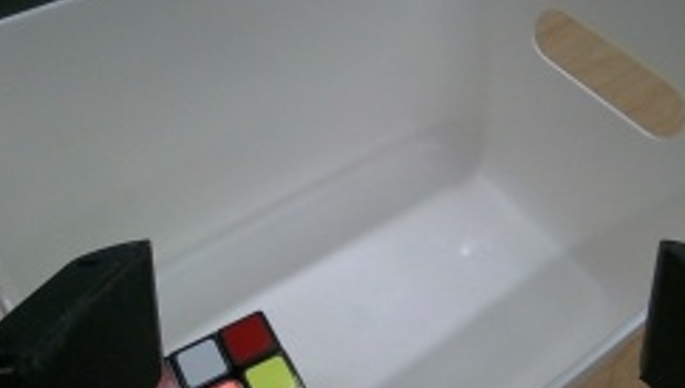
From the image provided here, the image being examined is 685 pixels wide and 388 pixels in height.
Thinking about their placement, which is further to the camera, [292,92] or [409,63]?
[409,63]

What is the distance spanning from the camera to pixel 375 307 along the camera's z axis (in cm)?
30.2

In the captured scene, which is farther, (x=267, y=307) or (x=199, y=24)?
(x=267, y=307)

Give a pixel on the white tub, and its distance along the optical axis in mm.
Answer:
(335, 111), 317 mm

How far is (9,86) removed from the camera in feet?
0.66

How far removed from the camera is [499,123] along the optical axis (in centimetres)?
33.9

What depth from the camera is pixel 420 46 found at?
32.2 cm

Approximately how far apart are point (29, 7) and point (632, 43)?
1.59 meters

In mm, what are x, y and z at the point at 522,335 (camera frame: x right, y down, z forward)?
(88, 69, 297)

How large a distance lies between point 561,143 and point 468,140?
0.203 ft

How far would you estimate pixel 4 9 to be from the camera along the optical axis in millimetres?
1506

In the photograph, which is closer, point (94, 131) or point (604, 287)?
point (94, 131)

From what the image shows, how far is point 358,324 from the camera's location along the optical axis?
0.30 m

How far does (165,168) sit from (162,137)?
1.7 centimetres

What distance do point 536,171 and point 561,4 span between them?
0.09m

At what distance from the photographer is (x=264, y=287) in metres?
0.30

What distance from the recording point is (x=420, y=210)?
34.2 cm

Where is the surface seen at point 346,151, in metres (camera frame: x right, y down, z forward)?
(0.002, -0.023, 0.343)
